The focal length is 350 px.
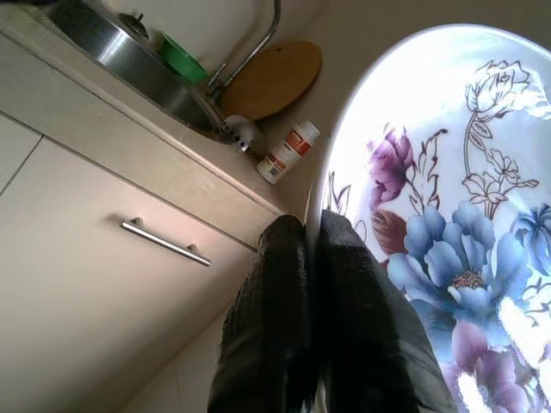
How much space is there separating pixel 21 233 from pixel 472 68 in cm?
48.1

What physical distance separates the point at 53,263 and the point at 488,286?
49.0 centimetres

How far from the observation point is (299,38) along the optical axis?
95.6 centimetres

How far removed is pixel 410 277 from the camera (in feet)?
0.401

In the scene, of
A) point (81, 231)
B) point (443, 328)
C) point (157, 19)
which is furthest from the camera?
point (157, 19)

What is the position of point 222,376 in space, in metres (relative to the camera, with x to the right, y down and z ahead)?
(-0.010, 0.031, 0.063)

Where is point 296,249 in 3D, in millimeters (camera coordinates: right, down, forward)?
(4, 10, 72)

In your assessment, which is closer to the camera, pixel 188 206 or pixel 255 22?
pixel 188 206

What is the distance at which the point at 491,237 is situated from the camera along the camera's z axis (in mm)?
142

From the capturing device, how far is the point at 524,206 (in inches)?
5.93

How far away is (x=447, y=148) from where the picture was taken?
144 mm

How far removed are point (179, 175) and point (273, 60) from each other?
617mm

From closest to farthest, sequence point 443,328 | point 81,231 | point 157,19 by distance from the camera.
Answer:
point 443,328
point 81,231
point 157,19

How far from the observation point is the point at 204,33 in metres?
0.875

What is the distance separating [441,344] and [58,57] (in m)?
0.383

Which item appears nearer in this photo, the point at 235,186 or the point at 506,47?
the point at 506,47

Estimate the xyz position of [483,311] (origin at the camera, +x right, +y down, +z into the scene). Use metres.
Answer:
(0.078, 0.041, 0.130)

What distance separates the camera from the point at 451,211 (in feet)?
0.457

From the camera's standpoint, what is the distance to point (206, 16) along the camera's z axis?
85.8 cm

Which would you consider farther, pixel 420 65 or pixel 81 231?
pixel 81 231

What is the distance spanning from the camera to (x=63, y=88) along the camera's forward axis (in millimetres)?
339

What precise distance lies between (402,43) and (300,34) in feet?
3.084

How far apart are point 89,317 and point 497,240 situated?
55.2 centimetres
